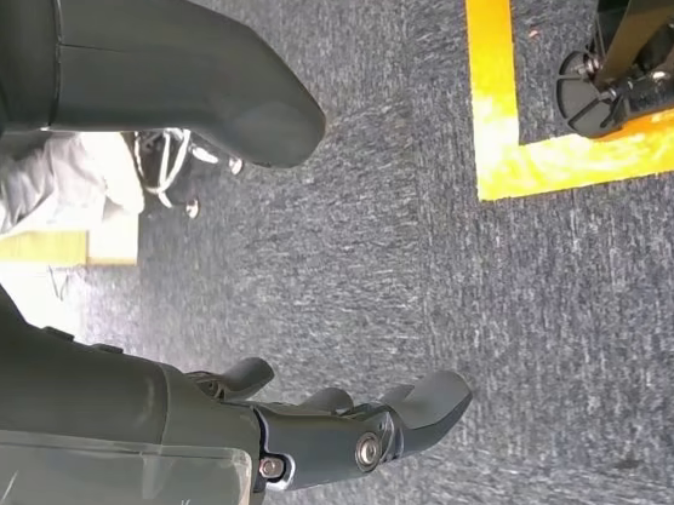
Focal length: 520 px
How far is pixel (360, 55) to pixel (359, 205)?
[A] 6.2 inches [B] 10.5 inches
[B]

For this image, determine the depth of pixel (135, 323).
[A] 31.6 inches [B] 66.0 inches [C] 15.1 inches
[B]

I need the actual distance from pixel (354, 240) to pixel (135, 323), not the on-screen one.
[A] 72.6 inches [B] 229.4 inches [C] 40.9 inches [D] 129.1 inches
[C]

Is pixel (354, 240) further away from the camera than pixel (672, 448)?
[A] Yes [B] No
[A]

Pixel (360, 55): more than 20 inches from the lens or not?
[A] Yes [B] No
[A]

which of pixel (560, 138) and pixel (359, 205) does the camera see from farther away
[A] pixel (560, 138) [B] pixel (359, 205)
[B]

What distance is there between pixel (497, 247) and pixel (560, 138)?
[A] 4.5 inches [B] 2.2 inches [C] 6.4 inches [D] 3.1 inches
[C]

